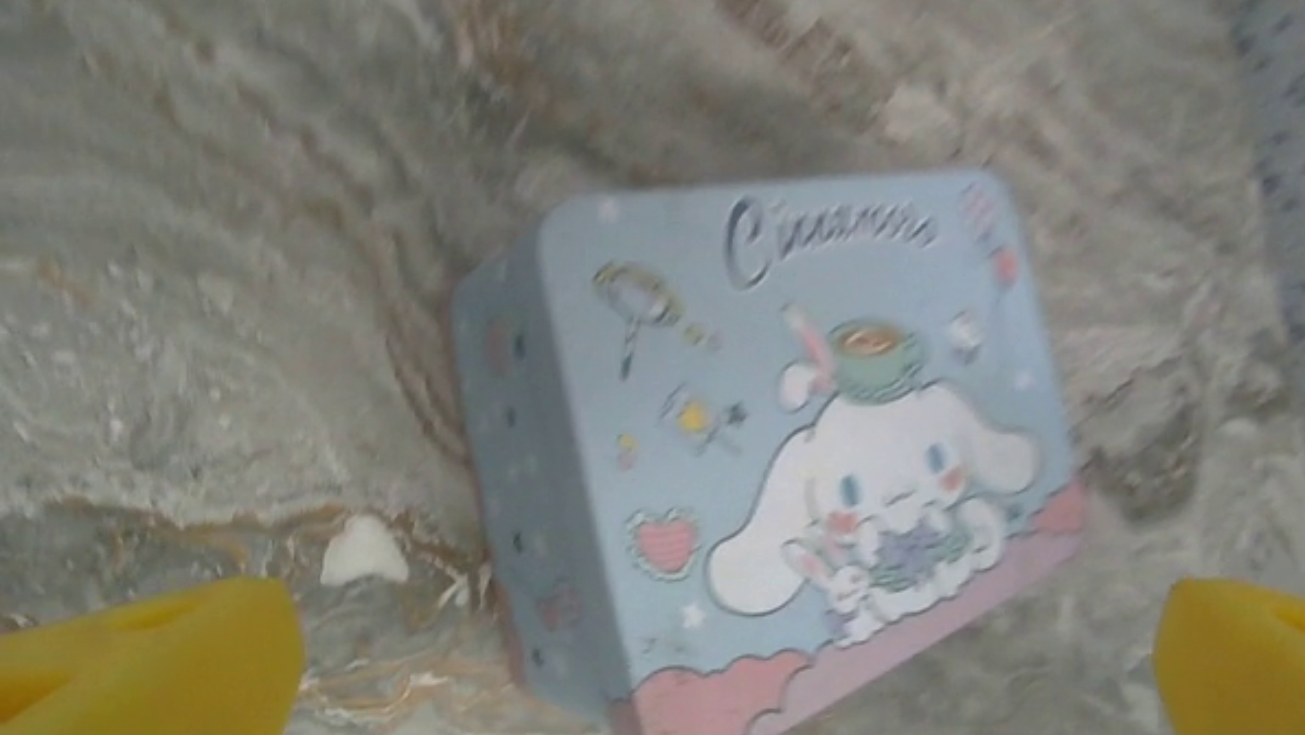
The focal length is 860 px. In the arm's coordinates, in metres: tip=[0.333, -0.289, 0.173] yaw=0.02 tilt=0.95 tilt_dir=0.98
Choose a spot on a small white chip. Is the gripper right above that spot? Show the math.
Small white chip: at (362, 549)
Spot straight below the gripper: (318, 577)
Gap right in the picture: about 0.010 m
Gap up in the picture: about 0.007 m
Picture right, in the arm's axes = (cos(yaw), sin(yaw)) = (cos(0.02), sin(0.02)) = (1.000, 0.020)
Picture up, in the arm's axes = (-sin(yaw), cos(yaw)) = (-0.020, 1.000)
Move = gap right * picture right + gap up * picture up = 0.010 * (1.000, 0.020) + 0.007 * (-0.020, 1.000) = (0.010, 0.007) m
New position = tip + move = (0.333, -0.289) + (0.010, 0.007) = (0.343, -0.282) m
Distance to move = sqrt(0.010^2 + 0.007^2) = 0.012 m
Lined up (within 0.02 m)? 0.012 < 0.02, so yes
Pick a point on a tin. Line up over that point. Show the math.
Tin: at (768, 437)
Spot straight below the gripper: (318, 577)
Gap right in the picture: about 0.081 m
Gap up in the picture: about 0.033 m
Picture right, in the arm's axes = (cos(yaw), sin(yaw)) = (cos(0.02), sin(0.02)) = (1.000, 0.020)
Picture up, in the arm's axes = (-sin(yaw), cos(yaw)) = (-0.020, 1.000)
Move = gap right * picture right + gap up * picture up = 0.081 * (1.000, 0.020) + 0.033 * (-0.020, 1.000) = (0.080, 0.035) m
New position = tip + move = (0.333, -0.289) + (0.080, 0.035) = (0.413, -0.254) m
Distance to move = sqrt(0.080^2 + 0.035^2) = 0.087 m
Lined up already (within 0.02 m)? 0.087 >= 0.02, so no
